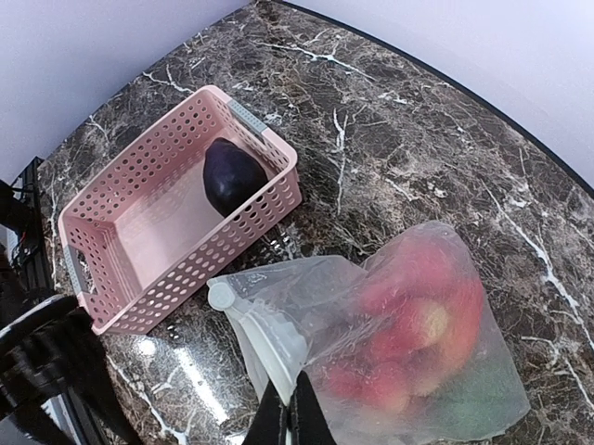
Input: Is it the spot at 226,195 or the spot at 161,137 that's farther from the camera?
Output: The spot at 161,137 is the farther one.
Input: Hey, which is nearer the camera, the spot at 91,300 or the spot at 359,170?
Output: That would be the spot at 91,300.
Input: Where along the depth axis is the spot at 324,34, counting from the camera? Use mm.
Output: The spot at 324,34 sits about 528 mm away.
Input: Tell me the distance from the camera to the spot at 114,169. Use mm.
Output: It's roughly 393 mm from the lens.
